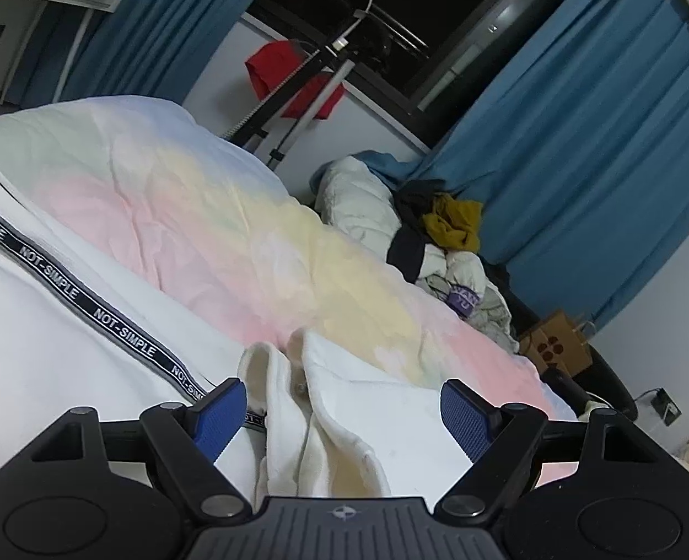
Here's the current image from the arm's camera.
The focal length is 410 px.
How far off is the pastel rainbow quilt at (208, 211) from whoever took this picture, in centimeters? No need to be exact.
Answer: 42
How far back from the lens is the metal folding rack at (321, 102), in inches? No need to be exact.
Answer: 50
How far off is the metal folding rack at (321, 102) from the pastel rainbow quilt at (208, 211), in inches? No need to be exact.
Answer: 40
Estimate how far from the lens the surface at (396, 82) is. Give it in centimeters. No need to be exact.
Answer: 166
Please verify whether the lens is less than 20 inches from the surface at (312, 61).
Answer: no
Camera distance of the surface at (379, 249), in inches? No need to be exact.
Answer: 46
